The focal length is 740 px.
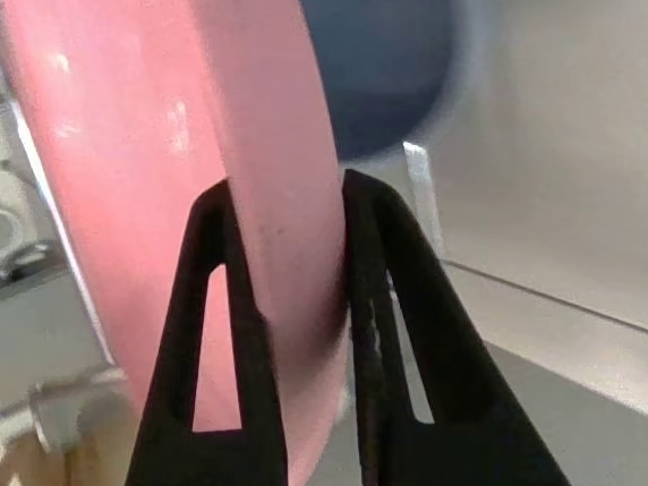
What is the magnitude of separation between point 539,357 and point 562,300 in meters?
0.055

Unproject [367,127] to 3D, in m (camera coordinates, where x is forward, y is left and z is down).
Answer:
(0.338, -0.018, -0.052)

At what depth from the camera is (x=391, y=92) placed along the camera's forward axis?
33.6 centimetres

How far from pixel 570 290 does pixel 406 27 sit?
0.751ft

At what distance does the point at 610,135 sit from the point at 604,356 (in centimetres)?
14.6

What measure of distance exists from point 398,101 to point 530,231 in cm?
19.4

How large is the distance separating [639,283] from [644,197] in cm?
5.4

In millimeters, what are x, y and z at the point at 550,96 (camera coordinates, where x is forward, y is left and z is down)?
(432, -125, -82)

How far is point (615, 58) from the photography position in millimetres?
388

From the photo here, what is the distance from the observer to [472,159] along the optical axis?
1.665 feet

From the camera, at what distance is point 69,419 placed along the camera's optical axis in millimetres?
288

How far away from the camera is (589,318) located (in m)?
0.478

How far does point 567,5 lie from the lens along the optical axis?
1.311 feet

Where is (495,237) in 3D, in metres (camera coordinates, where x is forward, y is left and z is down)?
(0.520, -0.114, -0.004)

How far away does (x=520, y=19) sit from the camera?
0.428 metres

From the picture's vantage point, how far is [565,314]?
1.619 ft

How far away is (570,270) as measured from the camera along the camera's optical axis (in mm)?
475
